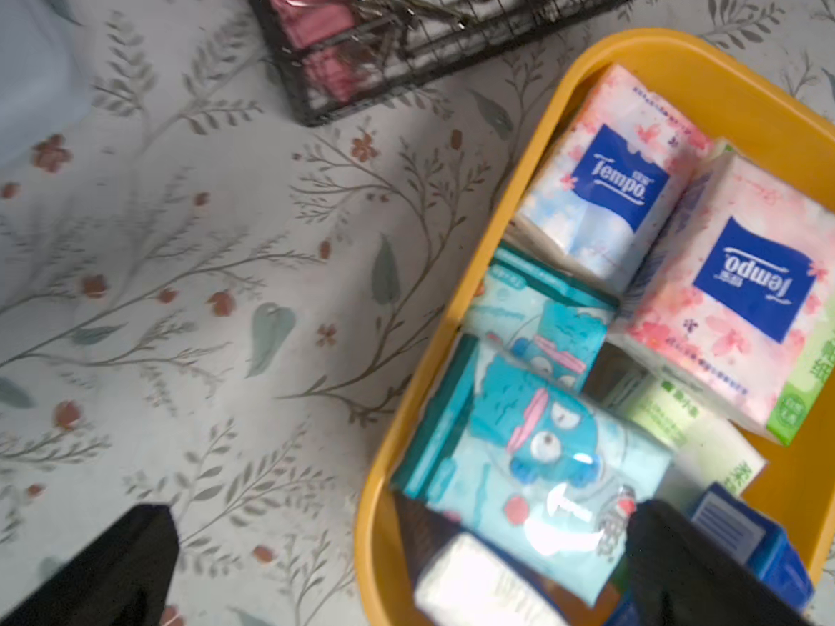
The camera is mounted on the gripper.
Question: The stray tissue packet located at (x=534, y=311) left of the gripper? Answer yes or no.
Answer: No.

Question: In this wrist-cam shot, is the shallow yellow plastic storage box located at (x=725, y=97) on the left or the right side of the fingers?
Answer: Right.

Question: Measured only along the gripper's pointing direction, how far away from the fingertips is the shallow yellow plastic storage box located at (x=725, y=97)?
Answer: 5.7 in.

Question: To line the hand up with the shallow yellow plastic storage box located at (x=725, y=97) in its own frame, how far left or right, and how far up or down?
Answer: Right 5.5 in, up 2.0 in.

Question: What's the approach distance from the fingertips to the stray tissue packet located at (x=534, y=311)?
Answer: 3.5 in.

